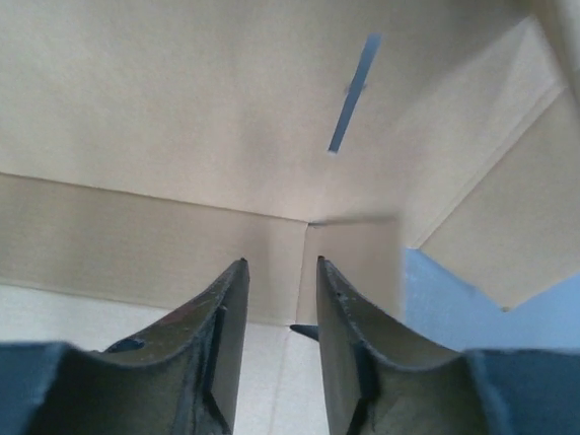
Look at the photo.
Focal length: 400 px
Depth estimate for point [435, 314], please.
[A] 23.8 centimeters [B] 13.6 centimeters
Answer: [A]
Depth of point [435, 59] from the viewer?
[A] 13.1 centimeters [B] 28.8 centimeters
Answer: [A]
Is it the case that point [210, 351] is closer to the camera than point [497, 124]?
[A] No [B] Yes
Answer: [B]
